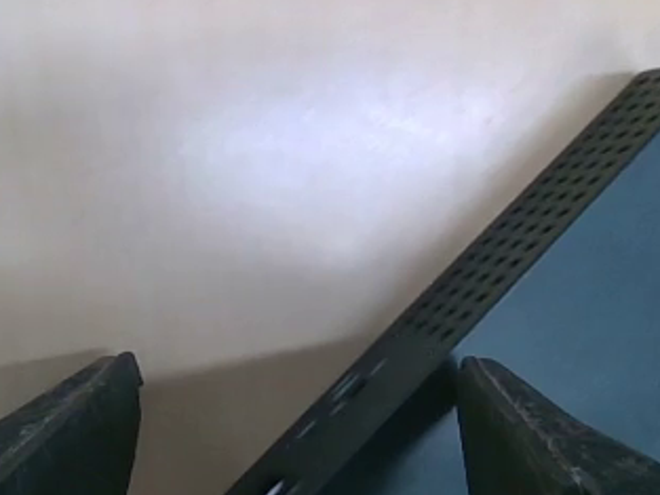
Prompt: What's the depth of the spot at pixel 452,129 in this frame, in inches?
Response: 6.9 in

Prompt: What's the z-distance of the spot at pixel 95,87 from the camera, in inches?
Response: 5.7 in

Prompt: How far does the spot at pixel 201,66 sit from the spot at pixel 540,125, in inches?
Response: 3.0 in

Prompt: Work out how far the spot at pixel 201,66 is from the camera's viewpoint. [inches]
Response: 6.0 in

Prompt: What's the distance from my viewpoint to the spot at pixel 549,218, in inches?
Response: 6.5 in

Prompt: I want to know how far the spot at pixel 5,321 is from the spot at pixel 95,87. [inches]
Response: 1.7 in

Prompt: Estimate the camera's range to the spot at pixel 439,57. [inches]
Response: 6.8 in

